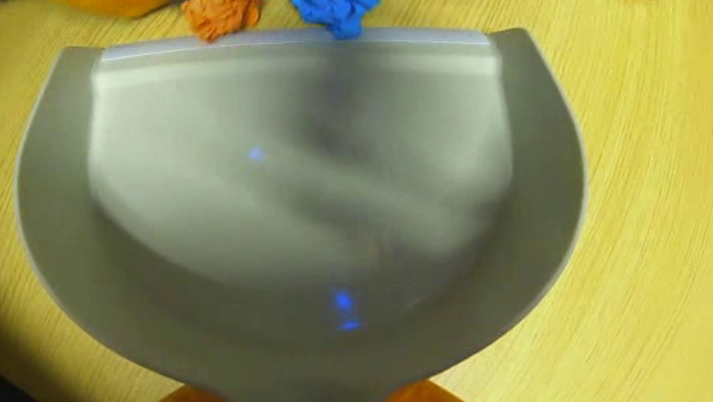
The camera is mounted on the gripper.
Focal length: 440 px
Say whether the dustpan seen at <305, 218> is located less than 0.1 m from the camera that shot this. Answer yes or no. no
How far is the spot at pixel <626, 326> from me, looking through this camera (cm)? 19.3 cm
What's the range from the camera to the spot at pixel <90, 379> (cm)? 16.7 cm
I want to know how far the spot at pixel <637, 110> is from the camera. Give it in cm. 19.9 cm
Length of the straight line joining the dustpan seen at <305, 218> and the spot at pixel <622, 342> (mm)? 190 mm
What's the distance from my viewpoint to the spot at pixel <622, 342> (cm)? 19.2 cm
